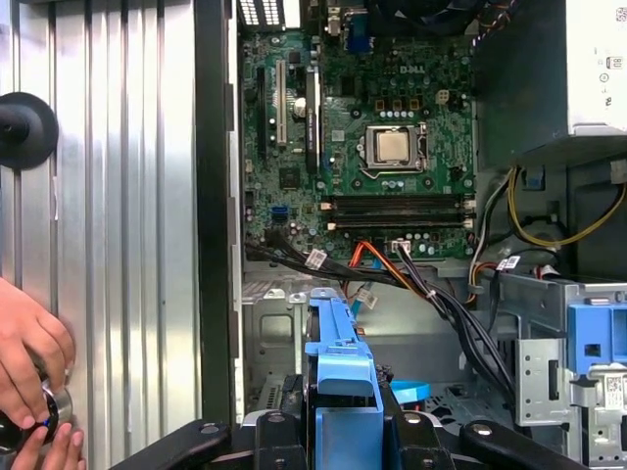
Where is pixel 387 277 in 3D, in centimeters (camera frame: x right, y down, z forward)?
(6.8, 3.5, 35.9)

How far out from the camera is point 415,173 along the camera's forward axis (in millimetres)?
409

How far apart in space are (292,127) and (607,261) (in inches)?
13.17

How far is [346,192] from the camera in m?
0.408

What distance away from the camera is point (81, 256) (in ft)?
1.395

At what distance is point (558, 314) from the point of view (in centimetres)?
27.5

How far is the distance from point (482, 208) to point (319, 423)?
0.365m

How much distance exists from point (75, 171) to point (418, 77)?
1.273 feet

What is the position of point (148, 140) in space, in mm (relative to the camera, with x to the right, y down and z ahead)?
(-183, -109, 426)

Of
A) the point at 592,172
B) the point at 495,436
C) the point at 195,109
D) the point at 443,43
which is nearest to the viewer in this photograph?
the point at 495,436

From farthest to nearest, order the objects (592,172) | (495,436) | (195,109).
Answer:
(592,172)
(195,109)
(495,436)

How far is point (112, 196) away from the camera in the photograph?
42.6 centimetres

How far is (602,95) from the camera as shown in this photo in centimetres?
27.0

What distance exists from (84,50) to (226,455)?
1.575ft

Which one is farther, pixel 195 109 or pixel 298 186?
pixel 298 186

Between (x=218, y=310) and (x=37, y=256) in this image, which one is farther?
(x=37, y=256)

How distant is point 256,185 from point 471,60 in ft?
0.879

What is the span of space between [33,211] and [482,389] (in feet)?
1.720

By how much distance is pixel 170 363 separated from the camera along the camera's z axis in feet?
1.400

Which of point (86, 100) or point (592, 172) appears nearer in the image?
point (592, 172)

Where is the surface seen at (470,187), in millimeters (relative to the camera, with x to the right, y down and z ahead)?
(167, -55, 411)

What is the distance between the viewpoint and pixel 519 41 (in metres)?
0.331

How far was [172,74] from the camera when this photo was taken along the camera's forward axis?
1.397ft
